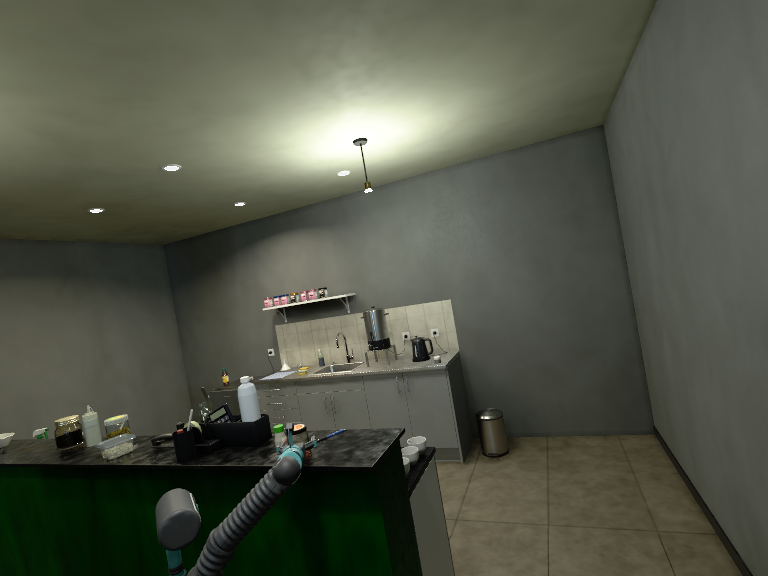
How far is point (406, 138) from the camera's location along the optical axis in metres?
3.093

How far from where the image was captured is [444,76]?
2.235 m

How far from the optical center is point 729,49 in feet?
4.335

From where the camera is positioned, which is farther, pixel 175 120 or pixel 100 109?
pixel 175 120

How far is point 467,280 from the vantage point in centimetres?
410.1

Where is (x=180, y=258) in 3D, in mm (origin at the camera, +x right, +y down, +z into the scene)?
(-2734, -396, 5487)

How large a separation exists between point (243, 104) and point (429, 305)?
2687 millimetres

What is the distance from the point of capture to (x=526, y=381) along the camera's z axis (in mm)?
3956

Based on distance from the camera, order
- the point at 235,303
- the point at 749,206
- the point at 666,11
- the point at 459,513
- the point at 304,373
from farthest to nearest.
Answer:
the point at 235,303
the point at 304,373
the point at 459,513
the point at 666,11
the point at 749,206

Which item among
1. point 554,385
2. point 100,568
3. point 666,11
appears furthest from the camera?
point 554,385

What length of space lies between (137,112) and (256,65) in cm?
71.8

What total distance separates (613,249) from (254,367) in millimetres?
4194

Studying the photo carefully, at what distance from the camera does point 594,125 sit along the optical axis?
3.566 meters

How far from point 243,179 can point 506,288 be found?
2.591 m

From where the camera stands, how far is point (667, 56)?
185.3 centimetres

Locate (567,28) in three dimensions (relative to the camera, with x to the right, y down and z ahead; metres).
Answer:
(0.885, -1.252, 1.970)

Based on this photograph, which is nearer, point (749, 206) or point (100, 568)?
point (749, 206)

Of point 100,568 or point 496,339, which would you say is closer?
point 100,568

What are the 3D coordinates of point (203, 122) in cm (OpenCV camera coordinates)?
(-101.2, -92.8, 228.9)

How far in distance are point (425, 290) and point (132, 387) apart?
368.0cm

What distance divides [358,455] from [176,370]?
16.130ft

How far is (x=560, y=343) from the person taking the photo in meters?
3.822

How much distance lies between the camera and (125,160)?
2.619m
